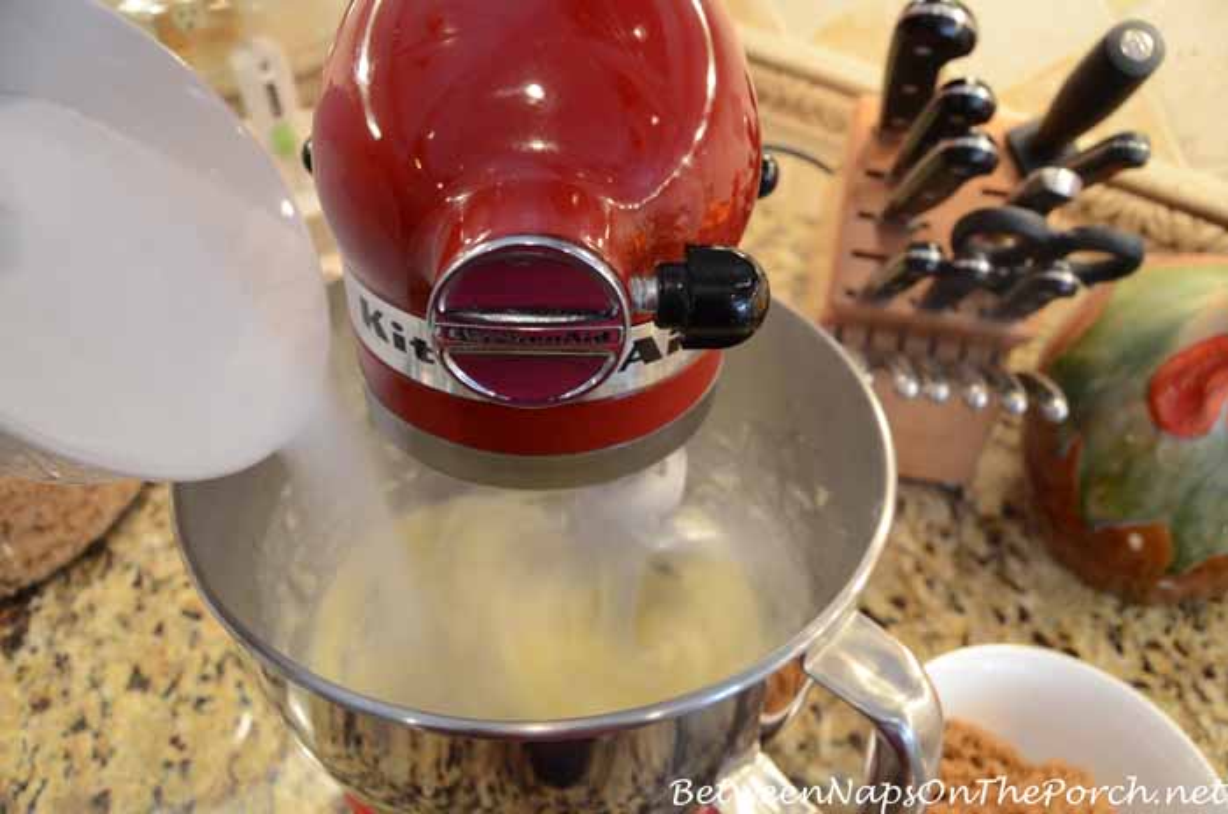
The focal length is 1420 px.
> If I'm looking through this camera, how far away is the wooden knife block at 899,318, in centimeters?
I'd estimate 81.8 cm.
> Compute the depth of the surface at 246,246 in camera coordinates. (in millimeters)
About 653 mm.
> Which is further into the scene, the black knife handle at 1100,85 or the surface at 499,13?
The black knife handle at 1100,85.
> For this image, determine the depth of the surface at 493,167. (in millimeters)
Its depth is about 522 mm.
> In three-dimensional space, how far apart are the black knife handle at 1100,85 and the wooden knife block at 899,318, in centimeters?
Estimated: 16.6 cm.
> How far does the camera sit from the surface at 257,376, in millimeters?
About 640 mm.
